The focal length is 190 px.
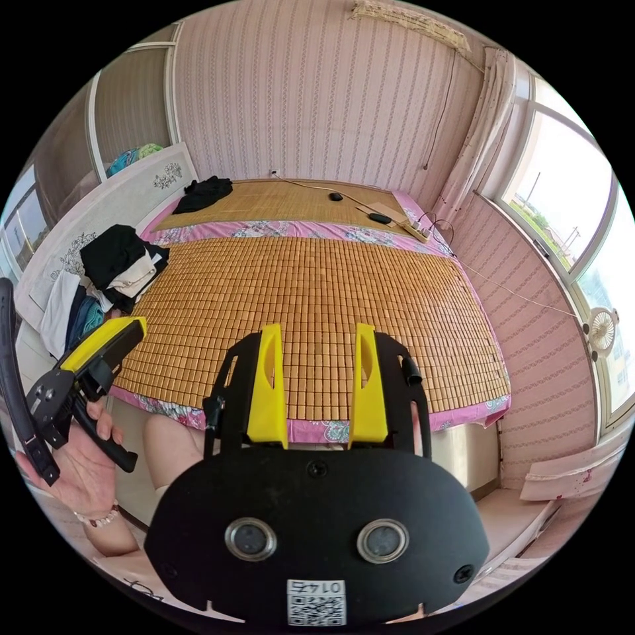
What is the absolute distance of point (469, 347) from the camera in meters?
0.65

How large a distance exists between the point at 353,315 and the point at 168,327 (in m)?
0.74

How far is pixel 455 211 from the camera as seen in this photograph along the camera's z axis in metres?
1.32

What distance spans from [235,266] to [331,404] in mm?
710

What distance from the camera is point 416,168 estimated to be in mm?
1271

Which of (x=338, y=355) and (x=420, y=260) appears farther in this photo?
(x=420, y=260)

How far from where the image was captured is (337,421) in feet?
1.64

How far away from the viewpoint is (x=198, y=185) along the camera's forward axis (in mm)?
1179

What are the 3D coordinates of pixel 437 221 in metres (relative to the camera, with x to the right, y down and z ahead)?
(1.199, -1.042, 1.492)

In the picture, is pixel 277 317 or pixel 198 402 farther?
pixel 277 317

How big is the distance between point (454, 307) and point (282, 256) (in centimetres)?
86.1

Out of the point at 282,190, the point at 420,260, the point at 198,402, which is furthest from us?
the point at 282,190

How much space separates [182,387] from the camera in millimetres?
496

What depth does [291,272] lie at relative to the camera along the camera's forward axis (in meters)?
0.79

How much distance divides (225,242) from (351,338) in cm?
83.8

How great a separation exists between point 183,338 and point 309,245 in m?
0.71

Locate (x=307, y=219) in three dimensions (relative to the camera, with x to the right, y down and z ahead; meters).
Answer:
(-0.068, -0.643, 1.037)

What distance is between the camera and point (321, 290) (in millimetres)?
743

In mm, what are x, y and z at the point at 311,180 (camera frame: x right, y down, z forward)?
(-73, -1326, 1429)

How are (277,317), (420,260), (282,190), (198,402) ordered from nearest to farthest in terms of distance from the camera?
(198,402), (277,317), (420,260), (282,190)

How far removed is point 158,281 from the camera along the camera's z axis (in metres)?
0.72

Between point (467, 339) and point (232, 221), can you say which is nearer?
point (467, 339)

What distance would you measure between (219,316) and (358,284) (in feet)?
1.90
